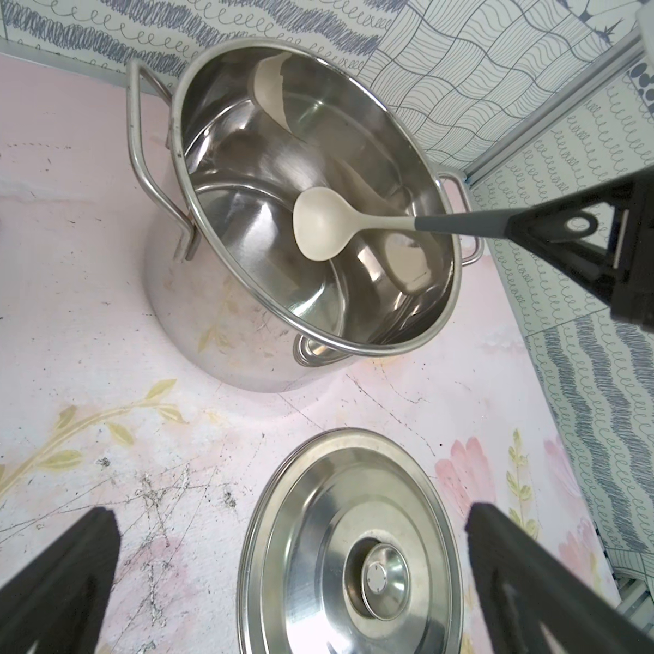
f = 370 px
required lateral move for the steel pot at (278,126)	left
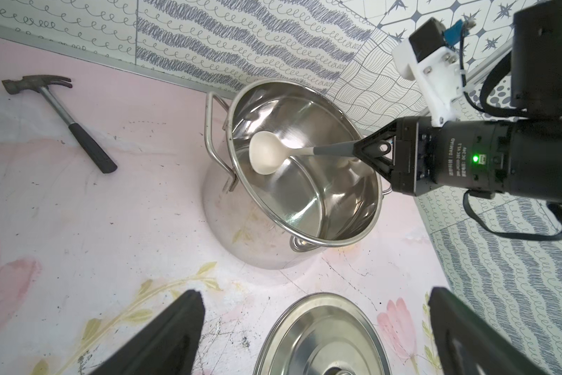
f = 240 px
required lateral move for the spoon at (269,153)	left
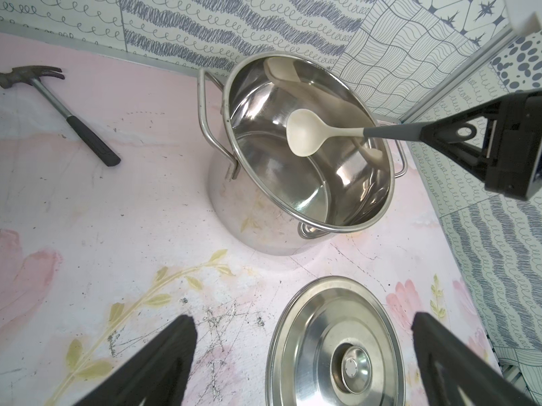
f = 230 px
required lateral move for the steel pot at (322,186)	right
